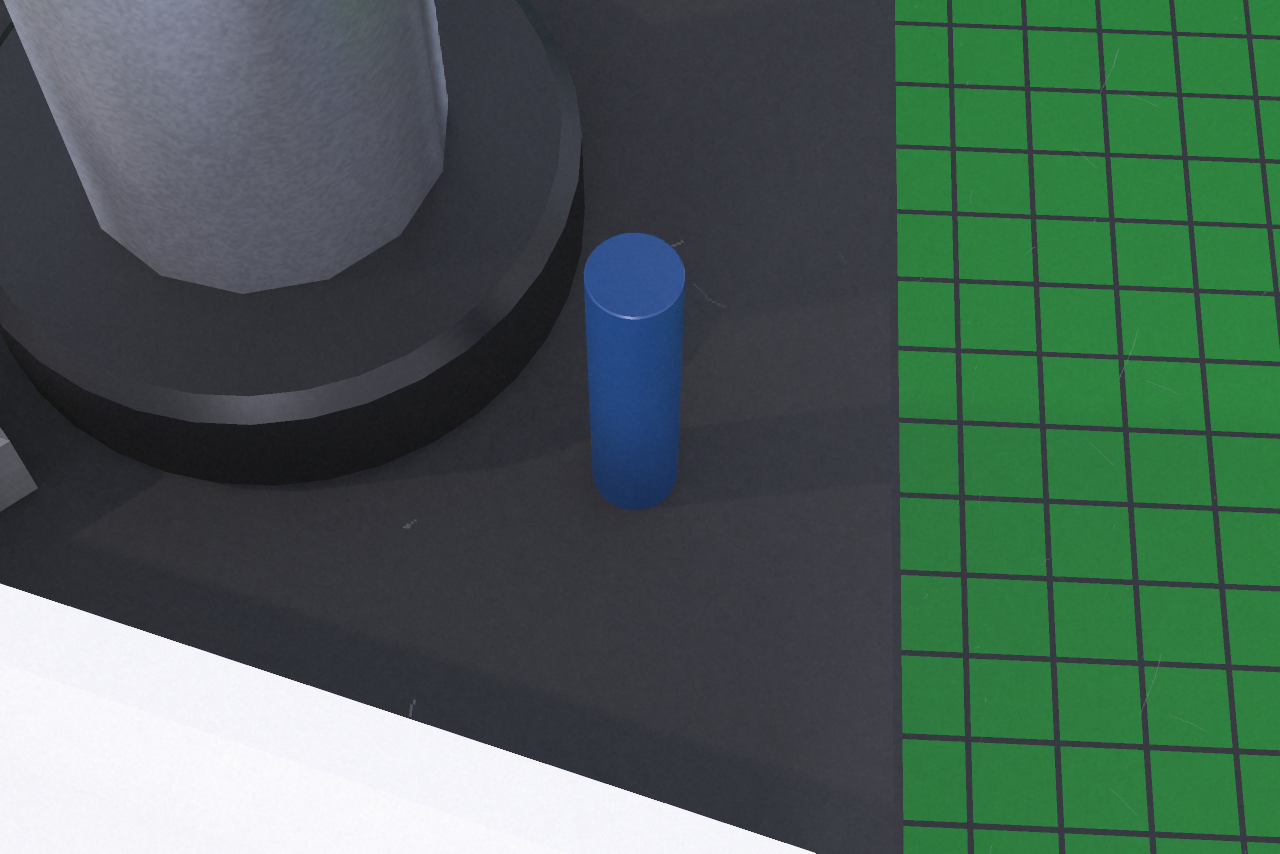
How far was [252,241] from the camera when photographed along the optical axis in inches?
15.23

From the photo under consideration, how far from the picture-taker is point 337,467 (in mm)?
415

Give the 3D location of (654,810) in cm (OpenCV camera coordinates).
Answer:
(0.2, 5.8, 31.5)

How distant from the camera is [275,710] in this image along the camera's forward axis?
32.2cm

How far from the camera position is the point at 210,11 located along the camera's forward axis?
328mm

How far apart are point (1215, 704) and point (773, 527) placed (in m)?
0.72

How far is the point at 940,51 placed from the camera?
1263 mm

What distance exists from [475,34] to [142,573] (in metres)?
0.13

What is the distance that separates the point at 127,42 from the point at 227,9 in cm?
1.9

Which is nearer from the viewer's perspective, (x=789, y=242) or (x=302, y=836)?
(x=302, y=836)

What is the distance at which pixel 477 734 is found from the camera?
399 millimetres

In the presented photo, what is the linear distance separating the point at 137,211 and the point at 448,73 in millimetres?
76

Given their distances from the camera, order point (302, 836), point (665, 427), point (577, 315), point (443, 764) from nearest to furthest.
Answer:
point (443, 764) → point (302, 836) → point (665, 427) → point (577, 315)

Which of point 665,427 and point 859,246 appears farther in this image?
point 859,246

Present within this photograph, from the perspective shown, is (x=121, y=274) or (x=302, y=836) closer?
(x=302, y=836)

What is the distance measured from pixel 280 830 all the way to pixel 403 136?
0.422 feet

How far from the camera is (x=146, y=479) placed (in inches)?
16.65

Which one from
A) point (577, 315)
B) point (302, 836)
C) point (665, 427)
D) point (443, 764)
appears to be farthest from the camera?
point (577, 315)

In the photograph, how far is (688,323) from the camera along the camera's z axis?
44.0cm

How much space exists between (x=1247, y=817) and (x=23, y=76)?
2.638ft

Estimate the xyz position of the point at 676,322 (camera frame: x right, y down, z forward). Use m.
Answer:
(0.006, -0.018, 0.360)

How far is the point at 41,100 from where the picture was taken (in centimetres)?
42.3

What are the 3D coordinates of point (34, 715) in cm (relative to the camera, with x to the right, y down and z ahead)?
(-10.2, 4.9, 35.0)
